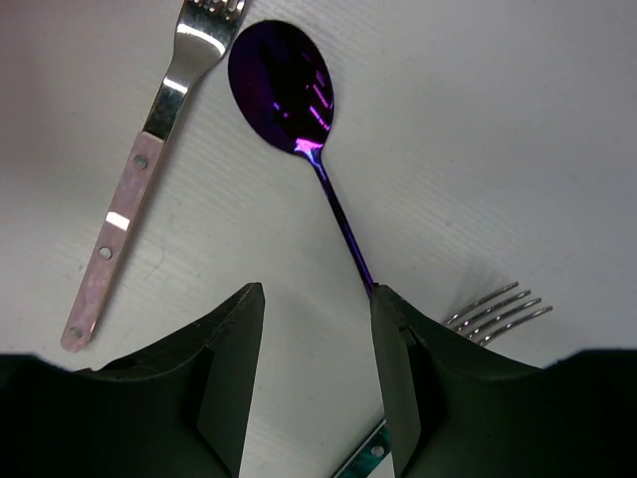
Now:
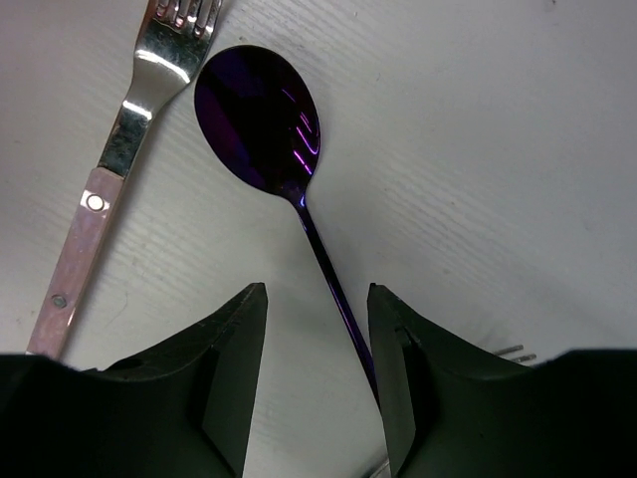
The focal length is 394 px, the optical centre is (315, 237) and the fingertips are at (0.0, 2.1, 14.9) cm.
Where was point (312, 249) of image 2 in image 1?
[328, 202]
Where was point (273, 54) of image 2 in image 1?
[294, 27]
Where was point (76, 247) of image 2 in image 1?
[122, 202]
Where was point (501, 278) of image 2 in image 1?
[497, 228]
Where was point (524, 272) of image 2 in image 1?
[517, 222]
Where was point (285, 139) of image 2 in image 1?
[304, 102]
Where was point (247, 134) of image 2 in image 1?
[271, 99]
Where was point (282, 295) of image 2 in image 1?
[300, 247]
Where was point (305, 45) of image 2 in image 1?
[319, 24]
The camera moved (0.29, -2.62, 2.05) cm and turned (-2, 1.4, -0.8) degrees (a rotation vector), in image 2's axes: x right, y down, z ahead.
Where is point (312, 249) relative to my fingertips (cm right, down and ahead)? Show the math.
Match in image 1: (328, 202)
Lens distortion: small
With the camera's turn undone = (328, 202) rotated by (2, -1.4, 0.8) degrees = (319, 188)
Disparity in y = 188 - 249 = -61 px
Pixels from centre = 188 - 237 = -49 px
Depth = (focal length * move down - pixels from centre * move ahead) / disparity = (394 * (-2.62) - (-49) * 2.05) / (-61) = (-1032.28 - (-100.45)) / (-61) = -931.83 / (-61) = 15.3 cm
Right of the camera = (x - centre x) * depth / focal length = (312 - 315) * 15.3 / 394 = -0.1 cm
Down from the camera = (y - centre y) * depth / focal length = (249 - 237) * 15.3 / 394 = 0.5 cm
Offset = (right, down, depth) - fingertips = (-0.1, 0.5, 15.3) - (0.0, 2.1, 14.9) = (-0.1, -1.6, 0.4) cm
Is that point where the fingertips would close? maybe
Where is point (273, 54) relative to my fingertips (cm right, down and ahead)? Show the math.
Match in image 1: (294, 27)
Lens distortion: small
With the camera's turn undone = (294, 27) rotated by (2, -1.4, 0.8) degrees = (287, 8)
Disparity in y = 8 - 54 = -46 px
Pixels from centre = 8 - 237 = -229 px
Depth = (focal length * move down - pixels from centre * move ahead) / disparity = (394 * (-2.62) - (-229) * 2.05) / (-46) = (-1032.28 - (-469.45)) / (-46) = -562.83 / (-46) = 12.2 cm
Right of the camera = (x - centre x) * depth / focal length = (273 - 315) * 12.2 / 394 = -1.3 cm
Down from the camera = (y - centre y) * depth / focal length = (54 - 237) * 12.2 / 394 = -5.7 cm
Offset = (right, down, depth) - fingertips = (-1.3, -5.7, 12.2) - (0.0, 2.1, 14.9) = (-1.3, -7.8, -2.7) cm
Is that point where the fingertips would close? no
